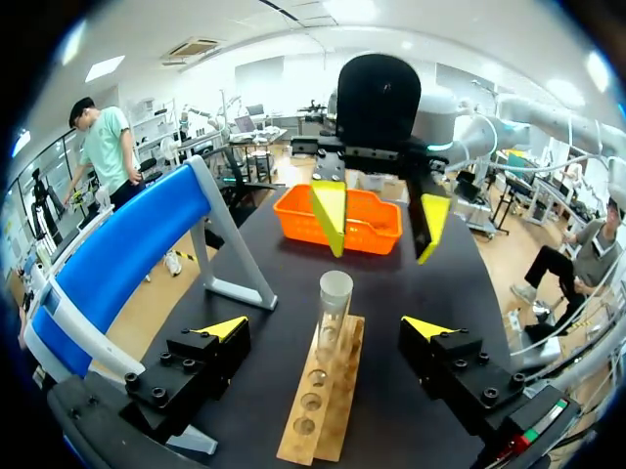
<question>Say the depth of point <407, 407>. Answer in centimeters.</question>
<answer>21.4 cm</answer>
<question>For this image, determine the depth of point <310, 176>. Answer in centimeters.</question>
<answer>287.2 cm</answer>
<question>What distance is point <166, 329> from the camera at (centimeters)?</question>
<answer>29.8 cm</answer>
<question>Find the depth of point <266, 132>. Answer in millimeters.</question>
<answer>1840 mm</answer>
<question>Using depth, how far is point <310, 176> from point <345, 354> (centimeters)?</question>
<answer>284.1 cm</answer>
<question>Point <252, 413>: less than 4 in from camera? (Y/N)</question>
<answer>N</answer>
